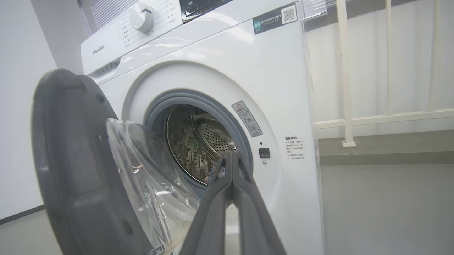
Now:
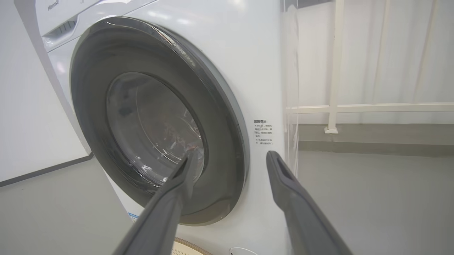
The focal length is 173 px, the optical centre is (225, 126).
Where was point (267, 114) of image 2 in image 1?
[297, 132]
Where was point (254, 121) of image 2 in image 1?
[285, 138]
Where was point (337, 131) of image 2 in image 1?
[355, 144]
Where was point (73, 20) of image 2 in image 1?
[116, 61]
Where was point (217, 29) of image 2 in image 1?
[249, 64]
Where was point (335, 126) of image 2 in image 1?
[353, 139]
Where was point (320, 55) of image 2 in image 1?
[329, 72]
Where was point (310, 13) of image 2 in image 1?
[315, 36]
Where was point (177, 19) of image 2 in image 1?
[212, 57]
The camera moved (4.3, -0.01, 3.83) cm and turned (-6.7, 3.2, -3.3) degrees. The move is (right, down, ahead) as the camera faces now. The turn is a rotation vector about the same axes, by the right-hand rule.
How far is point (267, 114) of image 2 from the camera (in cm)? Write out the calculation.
In image 1: (297, 132)
Lens distortion: small
Without the rotation = (297, 132) rotated by (6.7, -3.2, 3.3) degrees = (286, 116)
Parallax in x = 286 - 267 = 19 px
Pixels from centre = 286 - 225 = 61 px
Depth = (focal length * move right - pixels from centre * move ahead) / parallax = (173 * 4.3 - 61 * 3.83) / 19 = (743.9 - 233.63) / 19 = 510.27 / 19 = 26.9 cm
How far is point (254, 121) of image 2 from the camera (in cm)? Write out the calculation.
In image 1: (285, 138)
Lens distortion: small
Without the rotation = (285, 138) rotated by (6.7, -3.2, 3.3) degrees = (274, 121)
Parallax in x = 274 - 254 = 20 px
Pixels from centre = 274 - 225 = 49 px
Depth = (focal length * move right - pixels from centre * move ahead) / parallax = (173 * 4.3 - 49 * 3.83) / 20 = (743.9 - 187.67) / 20 = 556.23 / 20 = 27.8 cm
